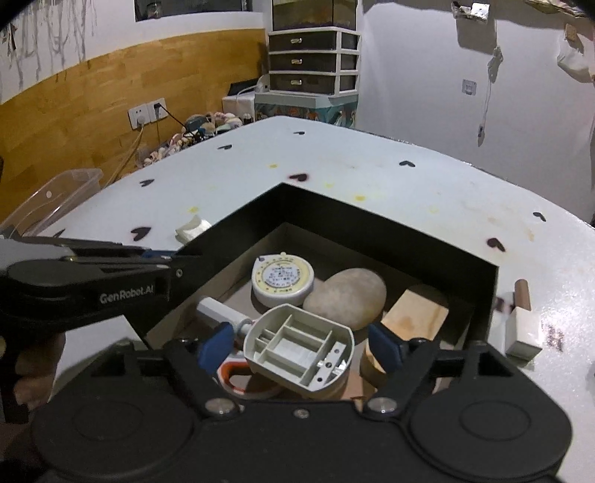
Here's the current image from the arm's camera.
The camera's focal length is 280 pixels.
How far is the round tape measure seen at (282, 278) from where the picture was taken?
Approximately 224mm.
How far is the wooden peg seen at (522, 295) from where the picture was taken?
Approximately 203mm.
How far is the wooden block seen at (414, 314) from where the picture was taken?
Approximately 185mm.
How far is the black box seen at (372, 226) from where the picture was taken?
Approximately 211mm.
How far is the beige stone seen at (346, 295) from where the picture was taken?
Approximately 195mm.
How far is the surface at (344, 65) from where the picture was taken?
Approximately 870mm.
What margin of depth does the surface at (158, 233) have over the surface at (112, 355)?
Approximately 233mm.
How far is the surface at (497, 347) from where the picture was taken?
Approximately 183mm.
